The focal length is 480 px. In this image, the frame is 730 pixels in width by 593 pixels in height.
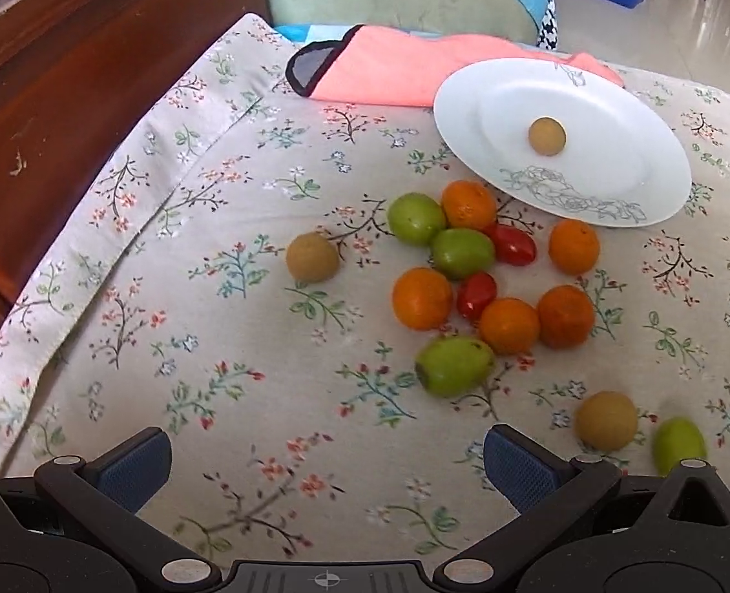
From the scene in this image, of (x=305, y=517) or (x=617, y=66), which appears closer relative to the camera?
(x=305, y=517)

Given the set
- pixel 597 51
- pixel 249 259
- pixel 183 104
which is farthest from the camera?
pixel 597 51

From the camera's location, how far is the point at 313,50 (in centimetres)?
41.2

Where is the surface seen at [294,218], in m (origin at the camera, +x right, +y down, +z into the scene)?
(-0.044, -0.050, 0.300)

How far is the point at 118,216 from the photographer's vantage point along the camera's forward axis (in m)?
0.293

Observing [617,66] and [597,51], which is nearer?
[617,66]

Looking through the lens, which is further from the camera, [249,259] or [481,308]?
[249,259]

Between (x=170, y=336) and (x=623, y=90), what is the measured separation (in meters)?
0.416

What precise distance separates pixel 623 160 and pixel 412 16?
0.306m

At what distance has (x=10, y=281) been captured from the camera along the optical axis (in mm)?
262

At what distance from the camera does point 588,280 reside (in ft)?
0.862

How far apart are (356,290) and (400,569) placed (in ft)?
0.696

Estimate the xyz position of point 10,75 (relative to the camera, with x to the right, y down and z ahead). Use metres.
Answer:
(-0.215, -0.141, 0.216)

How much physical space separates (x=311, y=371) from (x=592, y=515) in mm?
178

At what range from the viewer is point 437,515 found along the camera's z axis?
195 millimetres

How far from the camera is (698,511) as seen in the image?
7.2cm

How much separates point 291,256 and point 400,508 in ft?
0.465

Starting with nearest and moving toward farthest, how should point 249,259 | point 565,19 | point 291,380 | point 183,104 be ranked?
point 291,380 < point 249,259 < point 183,104 < point 565,19

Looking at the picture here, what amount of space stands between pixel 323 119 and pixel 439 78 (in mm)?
103

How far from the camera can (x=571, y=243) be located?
0.828 ft

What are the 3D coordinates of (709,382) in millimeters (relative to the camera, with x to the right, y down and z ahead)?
(199, 46, 222)

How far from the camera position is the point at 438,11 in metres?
0.471

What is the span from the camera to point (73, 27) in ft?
0.818
